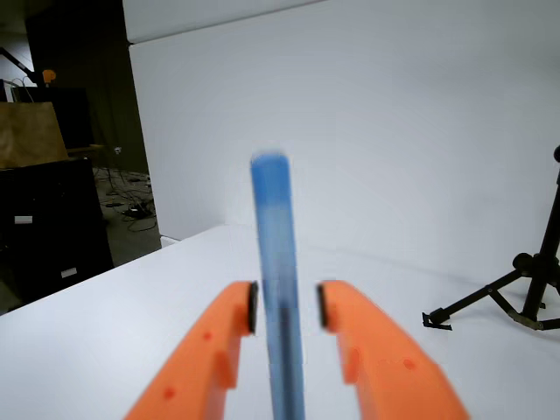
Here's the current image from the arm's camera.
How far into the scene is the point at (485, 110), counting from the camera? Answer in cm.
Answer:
39.3 centimetres
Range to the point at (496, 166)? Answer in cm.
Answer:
40.3 centimetres
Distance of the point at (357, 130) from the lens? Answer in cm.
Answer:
49.0 centimetres
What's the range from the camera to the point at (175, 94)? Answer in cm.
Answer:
69.6 centimetres
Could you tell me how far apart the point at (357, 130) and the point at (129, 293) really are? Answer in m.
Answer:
0.437 metres
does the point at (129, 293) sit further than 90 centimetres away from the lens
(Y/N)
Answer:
N
